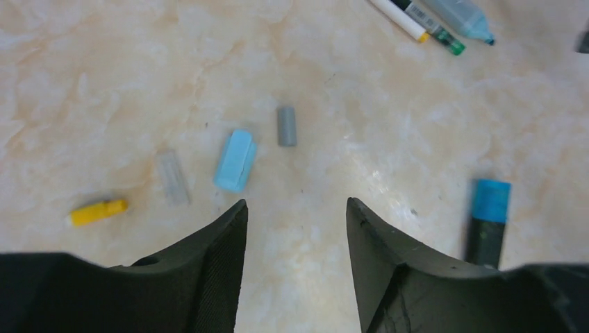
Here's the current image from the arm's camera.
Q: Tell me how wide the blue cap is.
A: That'd be about 1.0 in.
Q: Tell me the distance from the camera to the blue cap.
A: Approximately 9.2 in.
